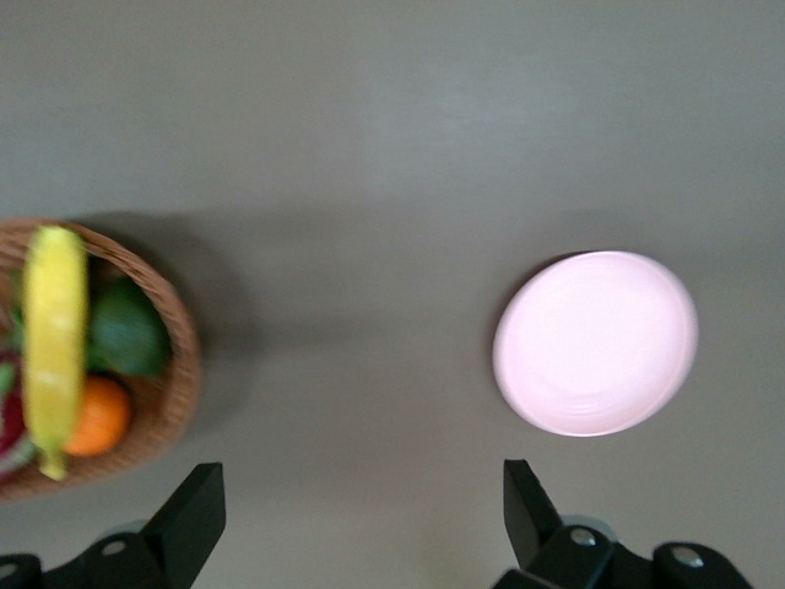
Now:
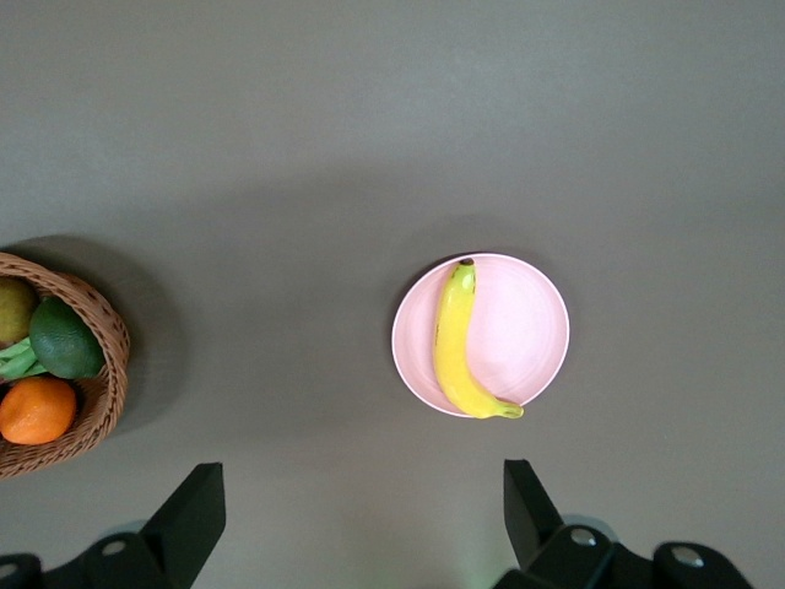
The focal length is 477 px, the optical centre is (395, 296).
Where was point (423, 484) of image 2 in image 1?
hidden
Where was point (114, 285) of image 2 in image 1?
[184, 272]
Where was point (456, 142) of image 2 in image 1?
[583, 128]
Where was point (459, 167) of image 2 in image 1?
[584, 155]
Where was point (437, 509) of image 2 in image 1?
hidden
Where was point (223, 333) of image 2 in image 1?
[303, 332]
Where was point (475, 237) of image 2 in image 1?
[594, 233]
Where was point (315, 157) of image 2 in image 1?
[428, 137]
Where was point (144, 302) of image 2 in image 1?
[215, 294]
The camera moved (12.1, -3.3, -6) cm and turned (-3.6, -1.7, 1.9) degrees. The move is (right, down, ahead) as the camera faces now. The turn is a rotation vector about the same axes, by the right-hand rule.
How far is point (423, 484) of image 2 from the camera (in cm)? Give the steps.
In image 1: hidden, so can't triangulate
Depth ~ 62.1 cm
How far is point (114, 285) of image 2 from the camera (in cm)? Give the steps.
In image 1: (184, 272)
Lens distortion: small
Without the rotation = (184, 272) rotated by (3.6, 1.7, -1.9) degrees = (199, 249)
Shift in x = 199 - 114 = 85 px
Pixels from centre = 199 - 395 = -196 px
Depth = (focal length * move right - pixels from centre * move ahead) / shift = (477 * 12.1 - (-196) * (-6)) / 85 = (5771.7 - 1176) / 85 = 4595.7 / 85 = 54.1 cm
